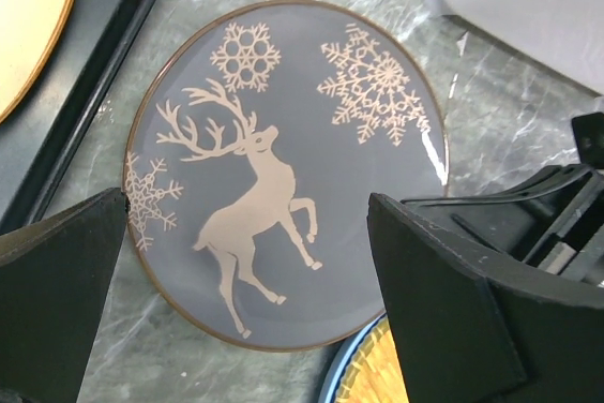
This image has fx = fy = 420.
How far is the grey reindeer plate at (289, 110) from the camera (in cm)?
27.2
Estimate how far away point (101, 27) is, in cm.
23.1
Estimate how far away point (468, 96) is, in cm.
36.1
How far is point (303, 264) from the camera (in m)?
0.270
